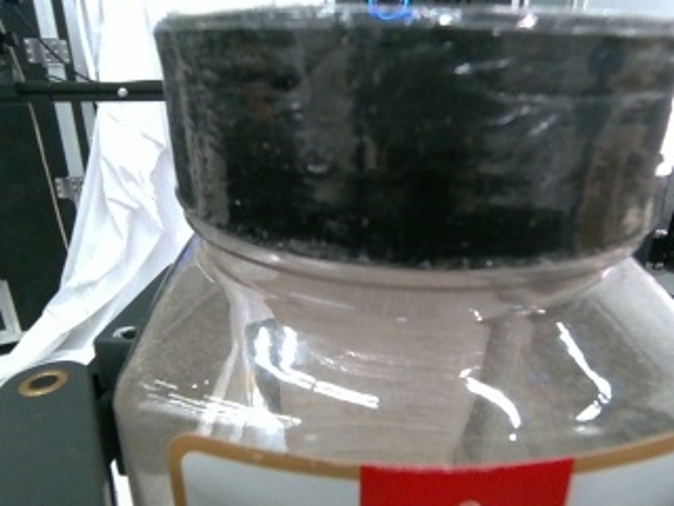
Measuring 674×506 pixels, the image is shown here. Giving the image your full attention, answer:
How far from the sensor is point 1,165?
1.51 metres

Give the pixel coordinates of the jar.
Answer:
[422,357]

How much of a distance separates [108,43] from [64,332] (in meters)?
1.01

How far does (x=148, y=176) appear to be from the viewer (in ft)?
5.37

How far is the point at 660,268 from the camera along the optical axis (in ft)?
8.65

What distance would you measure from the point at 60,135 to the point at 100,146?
13.9cm

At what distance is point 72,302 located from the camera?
1657 millimetres

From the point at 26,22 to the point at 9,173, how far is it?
18.97 inches

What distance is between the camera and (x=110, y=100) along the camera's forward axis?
3.310 feet

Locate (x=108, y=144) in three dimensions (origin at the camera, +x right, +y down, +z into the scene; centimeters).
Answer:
(-77.3, -36.8, 154.9)

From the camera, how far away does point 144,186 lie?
1618mm

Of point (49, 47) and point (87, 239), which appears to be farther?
point (87, 239)

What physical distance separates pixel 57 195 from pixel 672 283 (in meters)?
3.00

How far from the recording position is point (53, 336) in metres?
1.65

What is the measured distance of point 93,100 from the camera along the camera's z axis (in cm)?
99.5

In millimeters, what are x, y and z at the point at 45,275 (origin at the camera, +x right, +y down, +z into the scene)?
(-1064, 81, 1670)

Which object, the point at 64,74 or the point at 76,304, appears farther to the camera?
the point at 76,304
